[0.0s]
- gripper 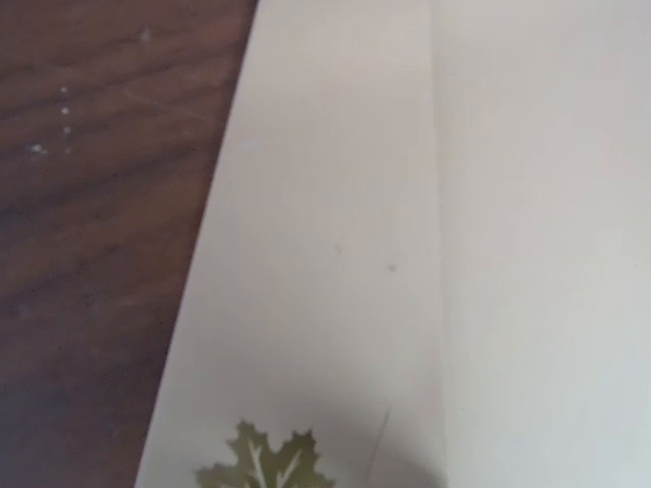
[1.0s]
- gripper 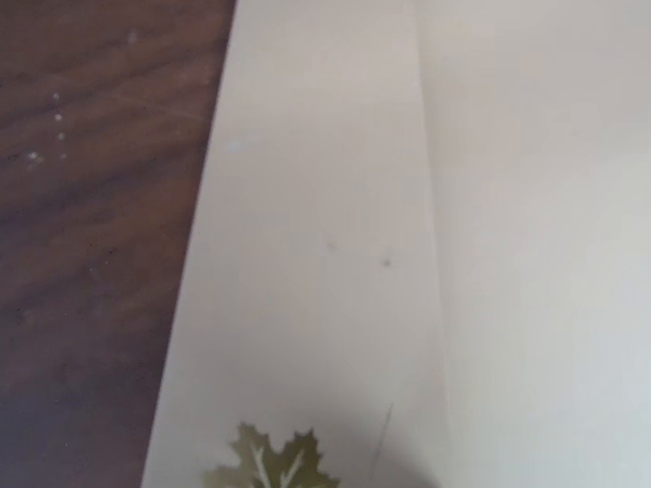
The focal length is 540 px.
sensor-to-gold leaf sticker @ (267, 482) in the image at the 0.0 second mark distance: 9.6 centimeters
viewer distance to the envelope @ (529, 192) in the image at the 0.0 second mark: 9.3 centimeters
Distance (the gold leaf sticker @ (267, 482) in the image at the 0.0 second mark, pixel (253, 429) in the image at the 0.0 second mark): 0.9 centimeters
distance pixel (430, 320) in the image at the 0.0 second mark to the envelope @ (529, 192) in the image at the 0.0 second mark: 2.7 centimeters
